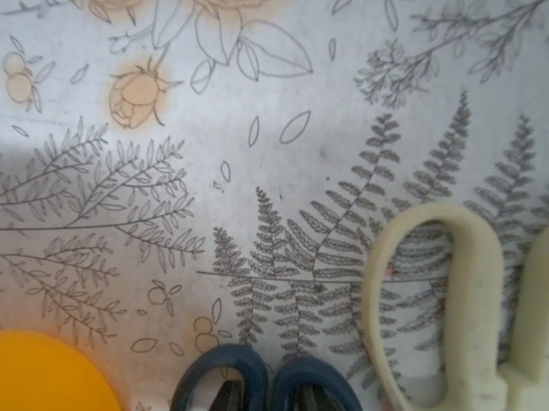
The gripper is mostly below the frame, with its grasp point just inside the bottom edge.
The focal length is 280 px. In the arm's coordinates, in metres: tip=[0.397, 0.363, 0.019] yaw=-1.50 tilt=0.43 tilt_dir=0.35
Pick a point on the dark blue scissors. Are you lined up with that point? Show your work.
Dark blue scissors: at (220, 354)
Where the gripper would land: (271, 395)
Error right in the picture ≈ -0.017 m
Error up in the picture ≈ 0.013 m
Picture right, in the arm's axes = (cos(yaw), sin(yaw)) = (cos(-1.50), sin(-1.50)) = (0.071, -0.997)
Picture up, in the arm's axes = (-sin(yaw), cos(yaw)) = (0.997, 0.071)
Move = error right × picture right + error up × picture up = -0.017 × (0.071, -0.997) + 0.013 × (0.997, 0.071) = (0.012, 0.018) m
New position = tip + move = (0.397, 0.363) + (0.012, 0.018) = (0.409, 0.381) m
Length of the move = √(0.012² + 0.018²) = 0.022 m
Lined up (within 0.02 m)? 0.022 ≥ 0.02, so no
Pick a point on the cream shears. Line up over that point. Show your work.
Cream shears: at (472, 290)
Where the gripper would land: (271, 395)
Error right in the picture ≈ 0.059 m
Error up in the picture ≈ 0.037 m
Picture right, in the arm's axes = (cos(yaw), sin(yaw)) = (cos(-1.50), sin(-1.50)) = (0.071, -0.997)
Picture up, in the arm's axes = (-sin(yaw), cos(yaw)) = (0.997, 0.071)
Move = error right × picture right + error up × picture up = 0.059 × (0.071, -0.997) + 0.037 × (0.997, 0.071) = (0.041, -0.056) m
New position = tip + move = (0.397, 0.363) + (0.041, -0.056) = (0.438, 0.307) m
Length of the move = √(0.041² + (-0.056)²) = 0.069 m
Already lined up (within 0.02 m)? 0.069 ≥ 0.02, so no
